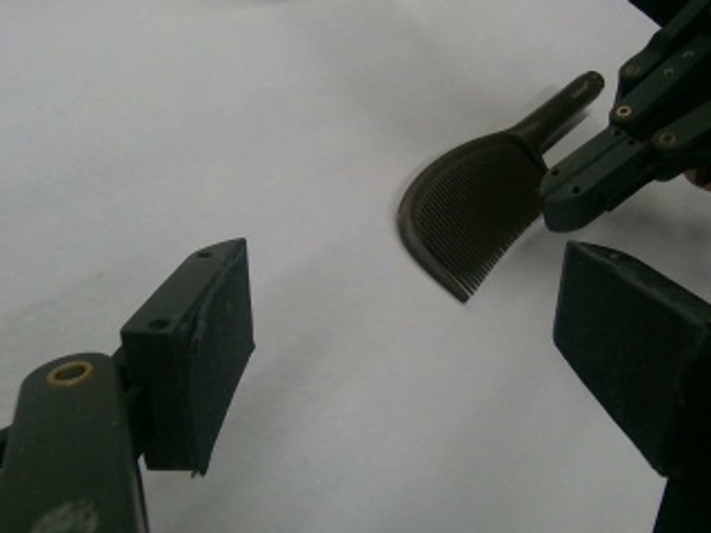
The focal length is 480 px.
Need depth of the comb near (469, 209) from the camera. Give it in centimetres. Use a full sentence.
Looking through the camera, the comb near (469, 209) is about 21.9 centimetres away.
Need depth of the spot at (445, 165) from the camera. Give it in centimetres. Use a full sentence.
Looking through the camera, the spot at (445, 165) is about 22.7 centimetres away.
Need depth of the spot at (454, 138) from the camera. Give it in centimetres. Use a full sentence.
Looking through the camera, the spot at (454, 138) is about 25.2 centimetres away.
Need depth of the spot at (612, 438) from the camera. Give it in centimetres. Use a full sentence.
Looking through the camera, the spot at (612, 438) is about 18.7 centimetres away.
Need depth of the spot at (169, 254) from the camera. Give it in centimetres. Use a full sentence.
Looking through the camera, the spot at (169, 254) is about 15.5 centimetres away.
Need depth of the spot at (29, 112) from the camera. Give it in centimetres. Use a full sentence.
Looking through the camera, the spot at (29, 112) is about 16.3 centimetres away.
